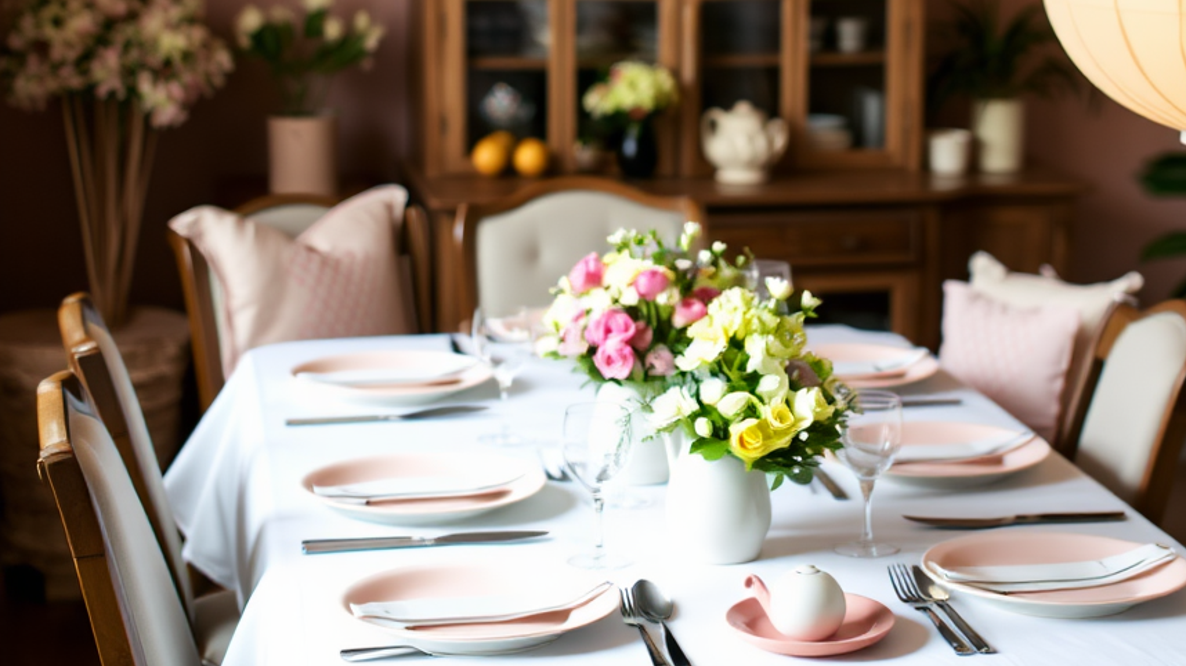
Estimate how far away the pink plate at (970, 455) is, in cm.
257.0
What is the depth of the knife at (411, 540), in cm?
223.0
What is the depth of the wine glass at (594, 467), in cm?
213.7
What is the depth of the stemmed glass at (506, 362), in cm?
314.8
